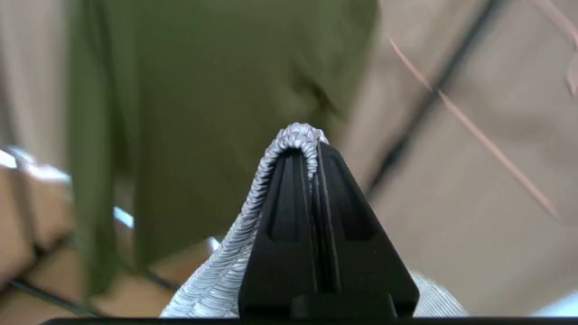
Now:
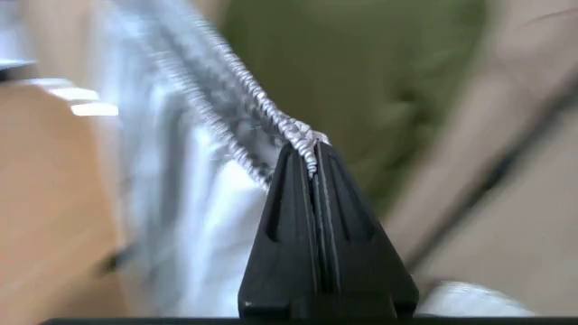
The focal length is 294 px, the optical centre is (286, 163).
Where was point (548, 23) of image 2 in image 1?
[418, 20]
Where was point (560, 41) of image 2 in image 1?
[428, 37]
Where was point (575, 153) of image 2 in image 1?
[448, 134]
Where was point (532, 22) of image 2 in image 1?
[406, 19]
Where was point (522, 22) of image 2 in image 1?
[399, 18]
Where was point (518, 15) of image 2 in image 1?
[395, 12]
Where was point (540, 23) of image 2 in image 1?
[412, 20]
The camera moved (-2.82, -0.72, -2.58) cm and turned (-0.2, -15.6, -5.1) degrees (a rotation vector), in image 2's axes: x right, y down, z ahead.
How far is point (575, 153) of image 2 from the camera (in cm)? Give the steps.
Same point in image 1: (448, 134)
Lens distortion: too large to triangulate
Depth by eye ≈ 57.9 cm
